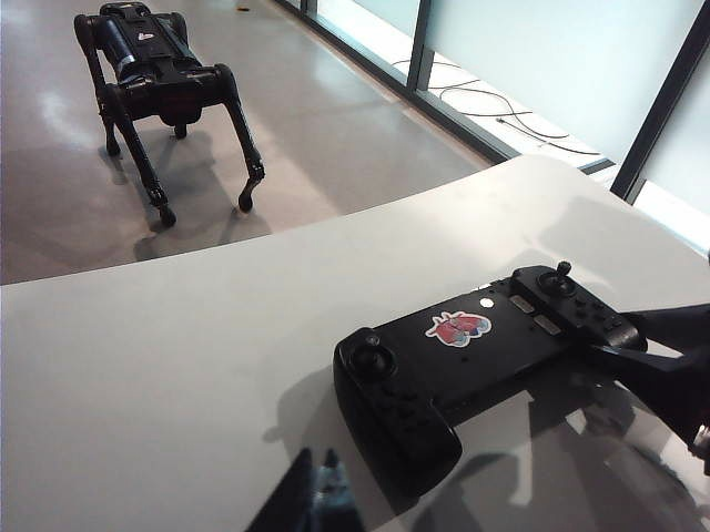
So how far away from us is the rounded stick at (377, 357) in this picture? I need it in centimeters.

Estimated at 33 centimeters.

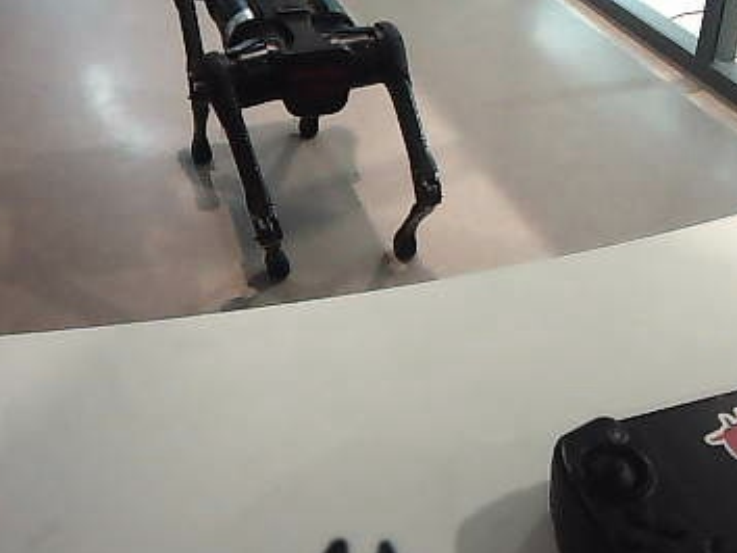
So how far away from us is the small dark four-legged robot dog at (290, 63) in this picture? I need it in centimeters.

Estimated at 146 centimeters.

